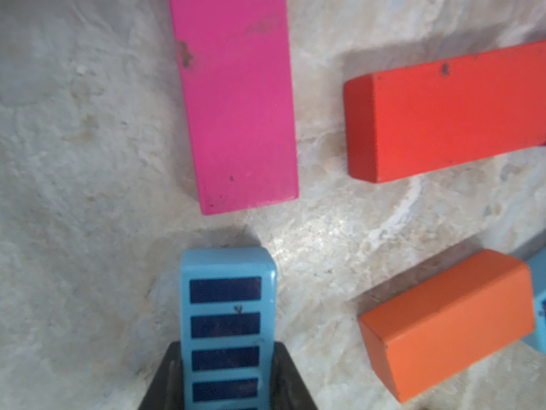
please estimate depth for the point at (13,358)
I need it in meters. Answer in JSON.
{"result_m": 0.077}
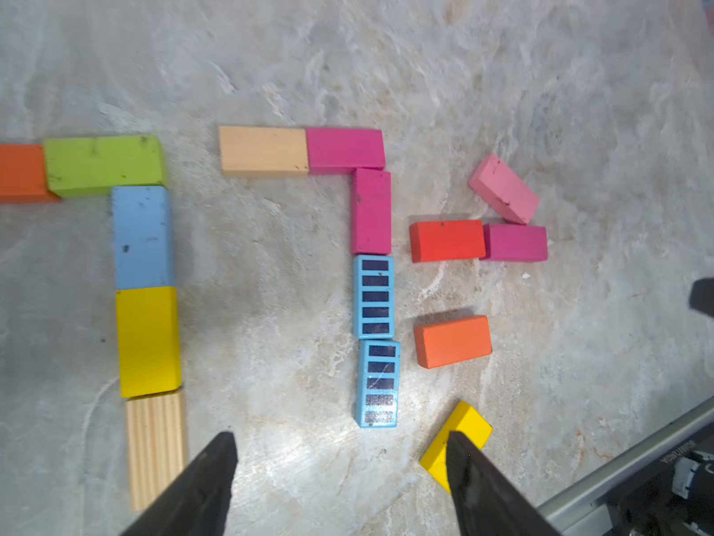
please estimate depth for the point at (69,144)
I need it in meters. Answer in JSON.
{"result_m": 0.173}
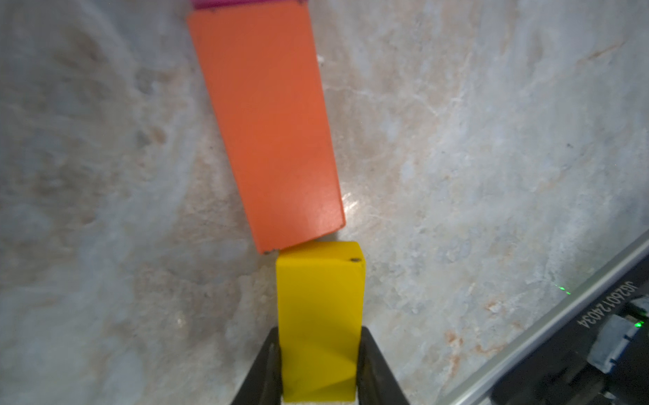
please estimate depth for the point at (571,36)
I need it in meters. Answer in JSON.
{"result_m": 0.110}
